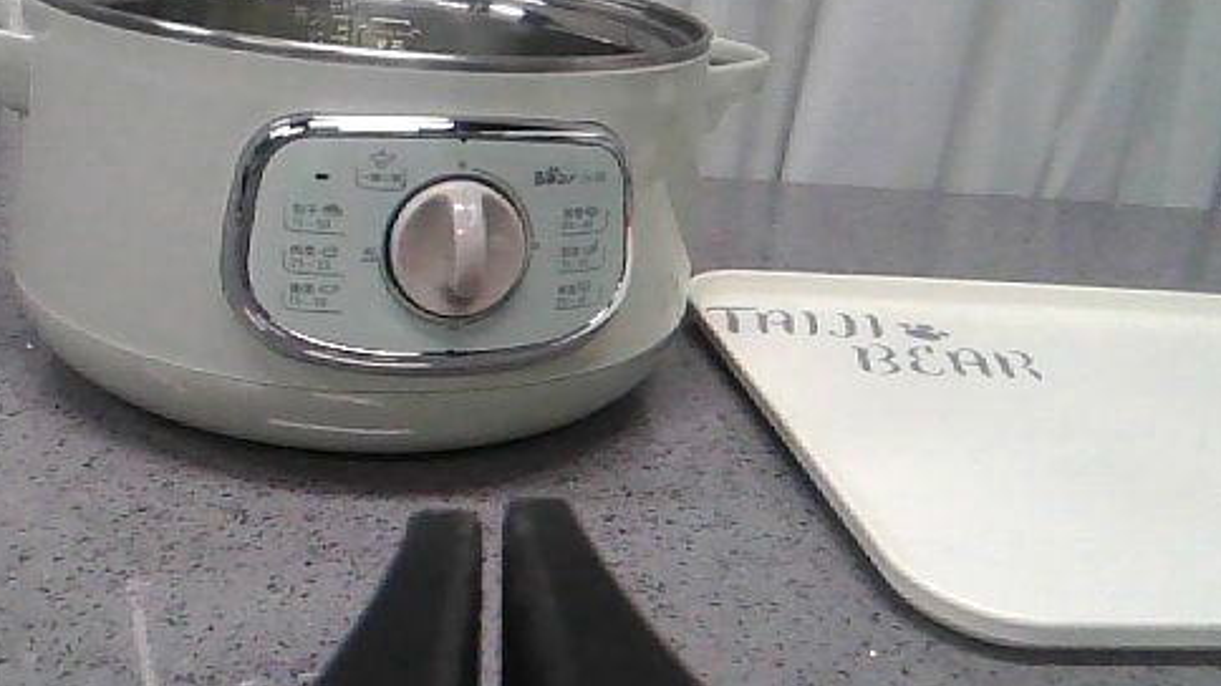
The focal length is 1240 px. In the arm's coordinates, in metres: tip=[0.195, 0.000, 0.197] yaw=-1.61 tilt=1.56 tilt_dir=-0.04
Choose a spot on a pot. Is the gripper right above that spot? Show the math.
Pot: pixel (359, 228)
Going straight down, the gripper lands: below the picture
Gap right in the picture ≈ -0.026 m
Gap up in the picture ≈ 0.224 m
Picture right, in the arm's axes = (cos(yaw), sin(yaw)) = (cos(-1.61), sin(-1.61)) = (-0.039, -0.999)
Picture up, in the arm's axes = (-sin(yaw), cos(yaw)) = (0.999, -0.039)
Move = gap right * picture right + gap up * picture up = -0.026 * (-0.039, -0.999) + 0.224 * (0.999, -0.039) = (0.225, 0.017) m
New position = tip + move = (0.195, 0.000) + (0.225, 0.017) = (0.420, 0.017) m
Distance to move = sqrt(0.225^2 + 0.017^2) = 0.226 m
Lined up (within 0.02 m)? 0.226 >= 0.02, so no
